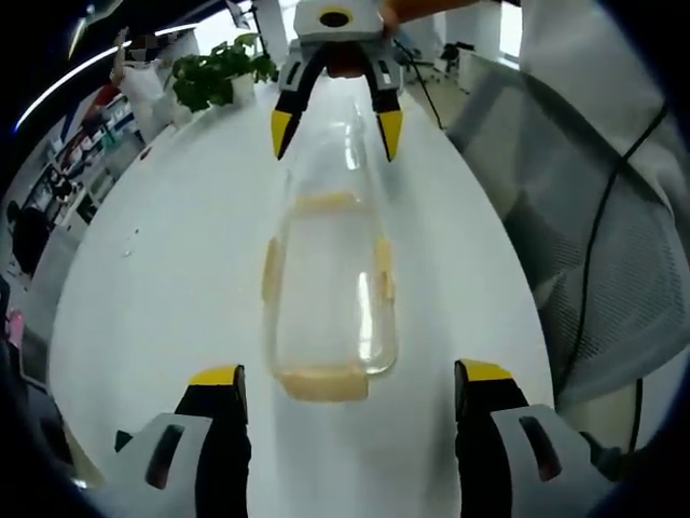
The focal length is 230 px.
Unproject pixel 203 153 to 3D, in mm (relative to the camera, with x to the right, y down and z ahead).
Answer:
(-348, -252, 416)

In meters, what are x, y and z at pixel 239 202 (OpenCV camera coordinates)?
(-0.154, -0.081, 0.285)

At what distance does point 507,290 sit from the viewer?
0.595 feet

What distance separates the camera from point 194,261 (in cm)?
23.8

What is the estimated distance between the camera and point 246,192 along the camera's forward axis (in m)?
0.29

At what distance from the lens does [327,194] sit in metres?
0.27

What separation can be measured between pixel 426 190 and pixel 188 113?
3.282 ft

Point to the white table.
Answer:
[151,281]

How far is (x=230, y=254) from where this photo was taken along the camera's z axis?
0.24 m

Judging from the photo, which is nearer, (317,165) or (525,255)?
(525,255)

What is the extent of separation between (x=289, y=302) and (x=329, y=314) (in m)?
0.04

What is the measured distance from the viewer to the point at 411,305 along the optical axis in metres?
0.19

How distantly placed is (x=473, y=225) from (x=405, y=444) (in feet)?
0.73

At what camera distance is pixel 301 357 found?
17.0cm

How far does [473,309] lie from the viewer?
0.582 feet

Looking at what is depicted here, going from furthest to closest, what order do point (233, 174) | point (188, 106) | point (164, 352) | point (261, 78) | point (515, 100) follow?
point (261, 78) → point (188, 106) → point (233, 174) → point (515, 100) → point (164, 352)

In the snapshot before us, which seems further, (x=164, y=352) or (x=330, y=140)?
(x=330, y=140)

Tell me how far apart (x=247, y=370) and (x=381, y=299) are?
0.13m
